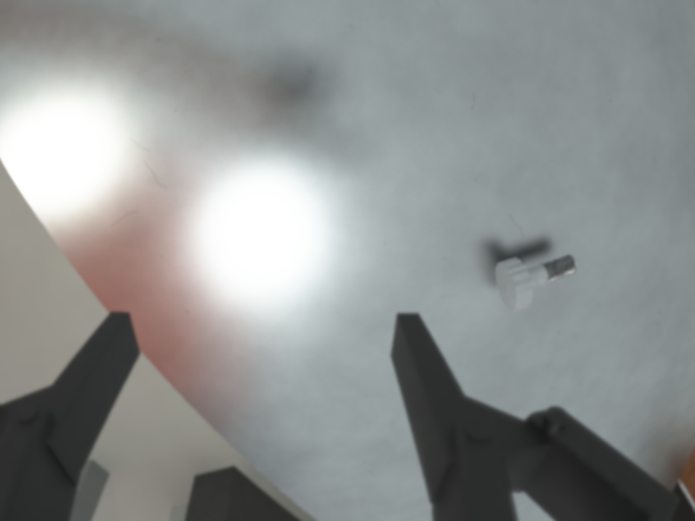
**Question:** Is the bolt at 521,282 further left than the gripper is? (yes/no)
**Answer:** no

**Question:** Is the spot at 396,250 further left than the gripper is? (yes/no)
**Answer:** no

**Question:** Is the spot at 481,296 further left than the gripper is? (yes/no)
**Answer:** no

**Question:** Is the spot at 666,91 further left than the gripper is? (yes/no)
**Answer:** no

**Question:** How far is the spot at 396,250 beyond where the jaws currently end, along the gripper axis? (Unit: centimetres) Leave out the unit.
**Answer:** 11.3

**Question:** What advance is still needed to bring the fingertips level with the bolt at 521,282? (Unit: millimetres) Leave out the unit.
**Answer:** 87

